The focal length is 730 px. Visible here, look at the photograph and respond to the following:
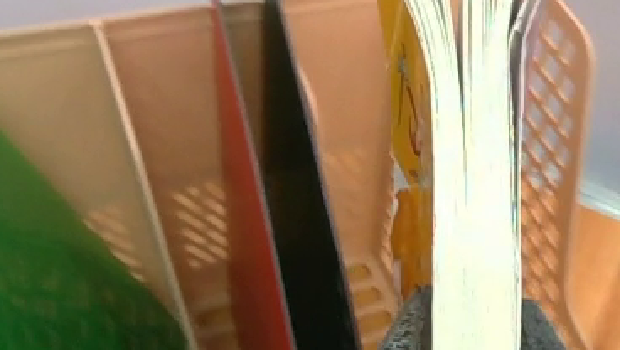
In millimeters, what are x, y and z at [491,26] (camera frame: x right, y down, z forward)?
(36, -30, 142)

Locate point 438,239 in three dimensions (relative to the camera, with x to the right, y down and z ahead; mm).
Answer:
(21, 11, 118)

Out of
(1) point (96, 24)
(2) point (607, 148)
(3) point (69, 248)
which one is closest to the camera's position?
(1) point (96, 24)

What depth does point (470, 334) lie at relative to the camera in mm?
109

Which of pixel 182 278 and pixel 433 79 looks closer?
pixel 433 79

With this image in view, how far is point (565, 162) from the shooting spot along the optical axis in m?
0.438

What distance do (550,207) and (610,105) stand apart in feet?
0.814

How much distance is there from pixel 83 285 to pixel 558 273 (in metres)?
0.295

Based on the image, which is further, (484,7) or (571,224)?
(571,224)

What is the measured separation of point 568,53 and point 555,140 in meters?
0.060

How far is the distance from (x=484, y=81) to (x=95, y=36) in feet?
0.948

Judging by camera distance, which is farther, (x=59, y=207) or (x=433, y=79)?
(x=59, y=207)

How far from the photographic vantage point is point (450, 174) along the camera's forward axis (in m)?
0.124

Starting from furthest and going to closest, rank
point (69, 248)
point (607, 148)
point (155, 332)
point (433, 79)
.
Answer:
1. point (607, 148)
2. point (155, 332)
3. point (69, 248)
4. point (433, 79)

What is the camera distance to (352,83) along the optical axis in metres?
0.459

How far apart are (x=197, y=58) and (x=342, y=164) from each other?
0.140m

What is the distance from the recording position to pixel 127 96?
40.7 centimetres

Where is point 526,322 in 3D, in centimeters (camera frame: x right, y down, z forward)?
(3.6, 2.5, 11.8)

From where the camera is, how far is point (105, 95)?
40.5cm

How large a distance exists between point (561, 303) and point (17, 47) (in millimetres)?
356

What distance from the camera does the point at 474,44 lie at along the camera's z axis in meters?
0.140

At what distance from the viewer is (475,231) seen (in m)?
0.118

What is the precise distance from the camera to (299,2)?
410 millimetres
